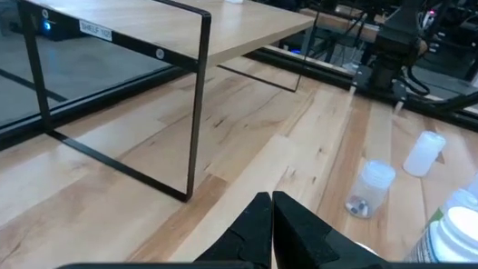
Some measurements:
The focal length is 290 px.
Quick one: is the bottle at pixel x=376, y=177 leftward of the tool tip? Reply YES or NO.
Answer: NO.
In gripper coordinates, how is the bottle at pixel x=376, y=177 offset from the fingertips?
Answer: Right: 12.9 centimetres; down: 7.2 centimetres; forward: 18.4 centimetres.
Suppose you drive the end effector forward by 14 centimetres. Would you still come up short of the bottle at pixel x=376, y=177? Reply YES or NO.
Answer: YES.
